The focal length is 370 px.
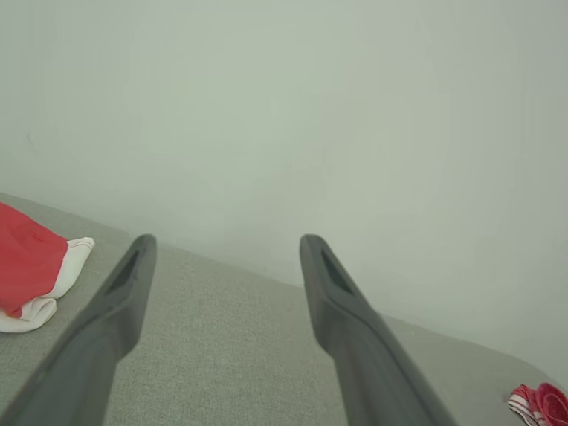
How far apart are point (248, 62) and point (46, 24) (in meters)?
0.293

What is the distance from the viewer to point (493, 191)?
698 mm

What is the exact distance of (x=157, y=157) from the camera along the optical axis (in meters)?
0.553

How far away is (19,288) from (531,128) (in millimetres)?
770

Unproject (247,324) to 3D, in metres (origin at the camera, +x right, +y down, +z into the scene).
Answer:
(-0.039, 0.116, 0.378)

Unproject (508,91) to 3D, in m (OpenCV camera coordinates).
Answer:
(0.359, -0.196, 0.633)

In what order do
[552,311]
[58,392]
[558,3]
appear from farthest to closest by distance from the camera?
[552,311]
[558,3]
[58,392]

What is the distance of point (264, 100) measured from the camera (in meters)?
0.554

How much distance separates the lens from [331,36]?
1.775 ft

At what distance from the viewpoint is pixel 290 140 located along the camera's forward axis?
587 mm

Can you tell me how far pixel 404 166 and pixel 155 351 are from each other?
50.8 centimetres

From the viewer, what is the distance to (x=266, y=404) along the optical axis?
29.7cm

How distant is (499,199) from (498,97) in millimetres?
183

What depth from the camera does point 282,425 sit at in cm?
28.6

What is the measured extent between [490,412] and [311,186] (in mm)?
379

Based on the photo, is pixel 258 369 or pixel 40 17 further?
pixel 40 17

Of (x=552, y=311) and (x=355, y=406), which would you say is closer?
(x=355, y=406)

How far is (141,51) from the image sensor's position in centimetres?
49.1

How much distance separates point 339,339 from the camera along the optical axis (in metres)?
0.079

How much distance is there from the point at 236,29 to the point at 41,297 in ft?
1.427

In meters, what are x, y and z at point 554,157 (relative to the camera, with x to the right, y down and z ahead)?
(0.469, -0.097, 0.697)

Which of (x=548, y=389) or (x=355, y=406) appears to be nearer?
(x=355, y=406)

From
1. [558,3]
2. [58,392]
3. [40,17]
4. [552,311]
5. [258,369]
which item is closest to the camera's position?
[58,392]
